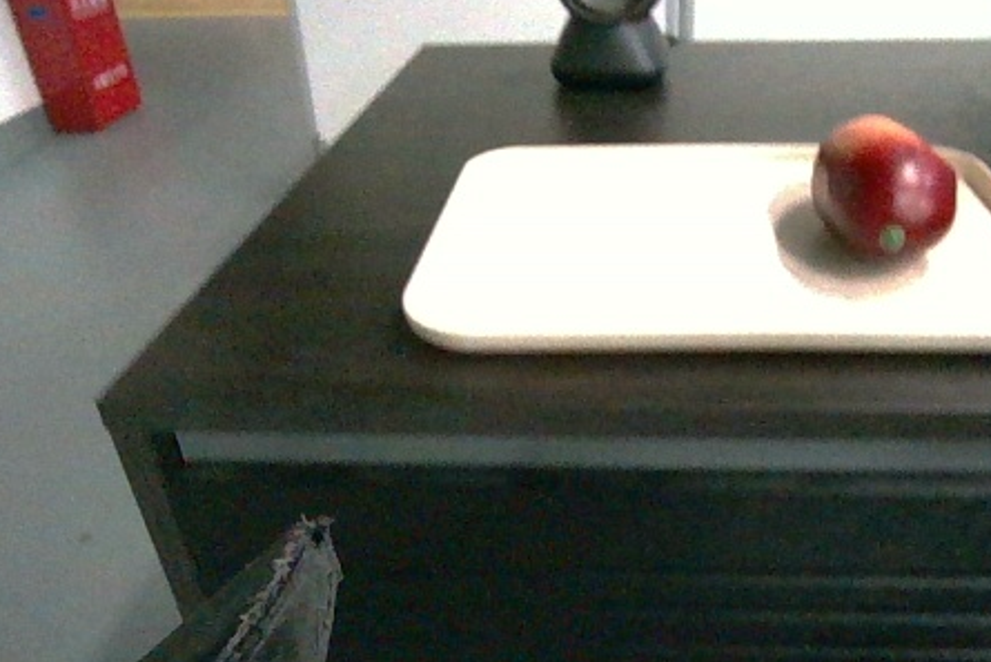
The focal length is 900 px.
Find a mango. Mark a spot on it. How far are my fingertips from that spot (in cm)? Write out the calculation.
Where the fingertips would meet: pixel (689, 533), depth ≈ 10.0 cm
Mango: pixel (882, 188), depth ≈ 41.2 cm
Ahead = object depth − fingertip depth = 41.2 − 10.0 = 31.2 cm
Right of the fingertips ≈ 11.6 cm
Down from the fingertips ≈ -8.7 cm
Total distance = √(ahead² + right² + down²) = √(31.2² + 11.6² + (-8.7)²) = 34.4 cm
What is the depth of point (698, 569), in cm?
38.3
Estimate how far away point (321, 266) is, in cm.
46.6
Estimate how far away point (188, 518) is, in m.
0.390
